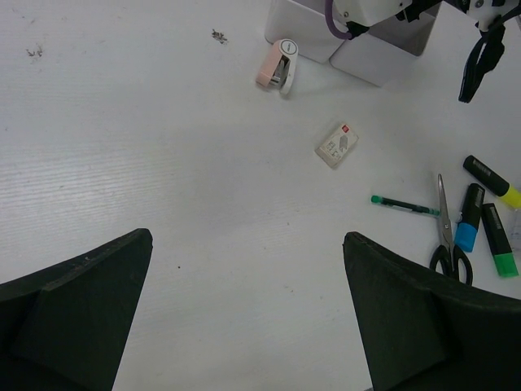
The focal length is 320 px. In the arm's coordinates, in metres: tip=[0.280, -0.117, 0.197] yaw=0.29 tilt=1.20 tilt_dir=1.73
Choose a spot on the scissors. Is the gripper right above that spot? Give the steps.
Scissors: at (448, 254)
Going straight down, the gripper lands at: (191, 268)
Error right in the picture ≈ 0.325 m
Error up in the picture ≈ 0.026 m
Picture right, in the arm's axes = (cos(yaw), sin(yaw)) = (cos(0.29), sin(0.29)) = (0.958, 0.286)
Picture up, in the arm's axes = (-sin(yaw), cos(yaw)) = (-0.286, 0.958)
Move = error right × picture right + error up × picture up = 0.325 × (0.958, 0.286) + 0.026 × (-0.286, 0.958) = (0.304, 0.118) m
Target = tip + move = (0.280, -0.117) + (0.304, 0.118) = (0.584, 0.001) m
Length of the move = √(0.304² + 0.118²) = 0.326 m
Lined up (within 0.02 m)? 0.326 ≥ 0.02, so no
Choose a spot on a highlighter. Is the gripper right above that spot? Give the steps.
Highlighter: at (470, 212)
Going straight down, the gripper lands at: (191, 268)
Error right in the picture ≈ 0.370 m
Error up in the picture ≈ 0.085 m
Picture right, in the arm's axes = (cos(yaw), sin(yaw)) = (cos(0.29), sin(0.29)) = (0.958, 0.286)
Picture up, in the arm's axes = (-sin(yaw), cos(yaw)) = (-0.286, 0.958)
Move = error right × picture right + error up × picture up = 0.370 × (0.958, 0.286) + 0.085 × (-0.286, 0.958) = (0.330, 0.187) m
Target = tip + move = (0.280, -0.117) + (0.330, 0.187) = (0.610, 0.070) m
Length of the move = √(0.330² + 0.187²) = 0.379 m
Lined up (within 0.02 m)? 0.379 ≥ 0.02, so no
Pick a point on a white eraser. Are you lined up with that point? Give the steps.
White eraser: at (340, 142)
Going straight down, the gripper lands at: (191, 268)
Error right in the picture ≈ 0.167 m
Error up in the picture ≈ 0.156 m
Picture right, in the arm's axes = (cos(yaw), sin(yaw)) = (cos(0.29), sin(0.29)) = (0.958, 0.286)
Picture up, in the arm's axes = (-sin(yaw), cos(yaw)) = (-0.286, 0.958)
Move = error right × picture right + error up × picture up = 0.167 × (0.958, 0.286) + 0.156 × (-0.286, 0.958) = (0.115, 0.197) m
Target = tip + move = (0.280, -0.117) + (0.115, 0.197) = (0.395, 0.080) m
Length of the move = √(0.115² + 0.197²) = 0.228 m
Lined up (within 0.02 m)? 0.228 ≥ 0.02, so no
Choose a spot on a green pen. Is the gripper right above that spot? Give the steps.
Green pen: at (377, 199)
Going straight down, the gripper lands at: (191, 268)
Error right in the picture ≈ 0.222 m
Error up in the picture ≈ 0.090 m
Picture right, in the arm's axes = (cos(yaw), sin(yaw)) = (cos(0.29), sin(0.29)) = (0.958, 0.286)
Picture up, in the arm's axes = (-sin(yaw), cos(yaw)) = (-0.286, 0.958)
Move = error right × picture right + error up × picture up = 0.222 × (0.958, 0.286) + 0.090 × (-0.286, 0.958) = (0.187, 0.150) m
Target = tip + move = (0.280, -0.117) + (0.187, 0.150) = (0.467, 0.033) m
Length of the move = √(0.187² + 0.150²) = 0.240 m
Lined up (within 0.02 m)? 0.240 ≥ 0.02, so no
